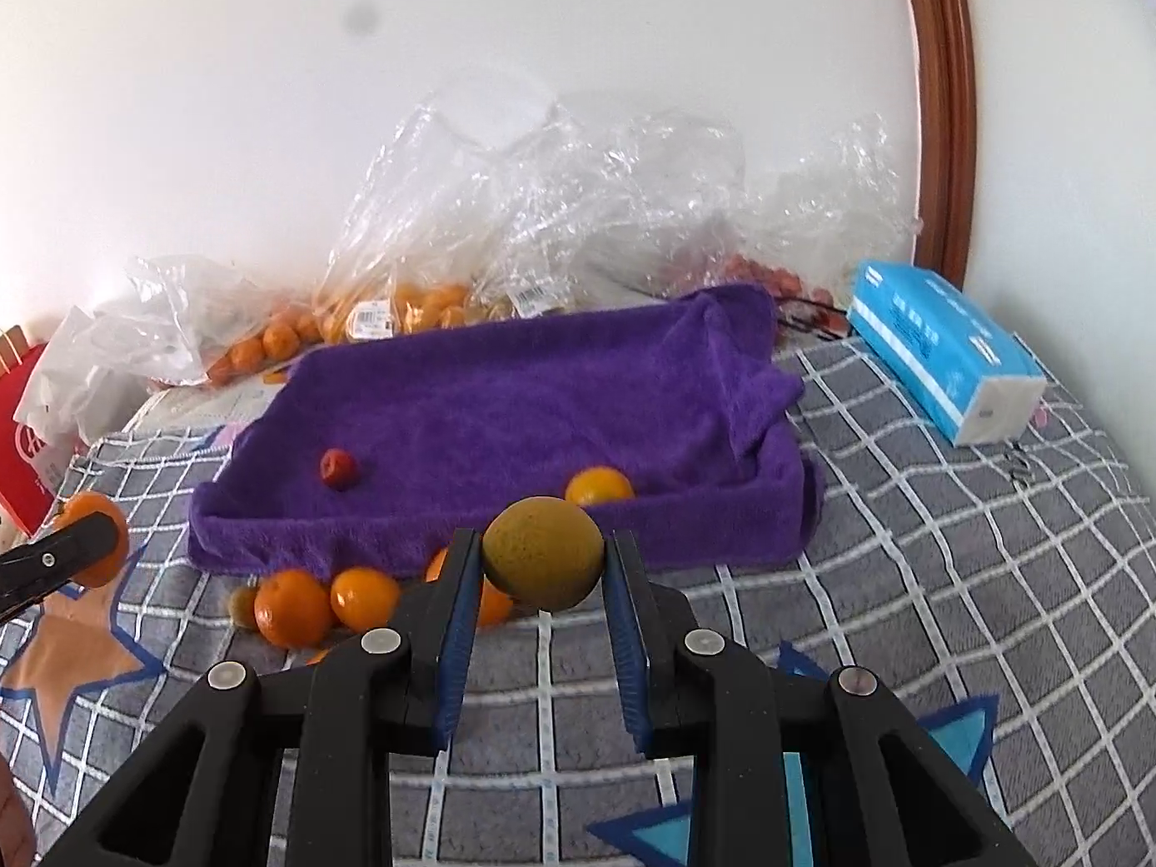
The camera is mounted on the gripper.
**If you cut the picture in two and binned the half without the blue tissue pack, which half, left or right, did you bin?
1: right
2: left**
2: left

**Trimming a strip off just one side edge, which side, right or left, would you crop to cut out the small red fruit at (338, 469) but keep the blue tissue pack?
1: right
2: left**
2: left

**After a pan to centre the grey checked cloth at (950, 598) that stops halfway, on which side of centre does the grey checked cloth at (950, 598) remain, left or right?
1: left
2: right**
2: right

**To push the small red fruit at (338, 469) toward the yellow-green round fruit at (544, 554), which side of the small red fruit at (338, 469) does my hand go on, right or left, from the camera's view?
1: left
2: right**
1: left

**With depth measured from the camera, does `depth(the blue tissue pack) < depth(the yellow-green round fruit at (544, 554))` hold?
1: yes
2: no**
2: no

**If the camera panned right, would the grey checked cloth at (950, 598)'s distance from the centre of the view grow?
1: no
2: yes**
1: no

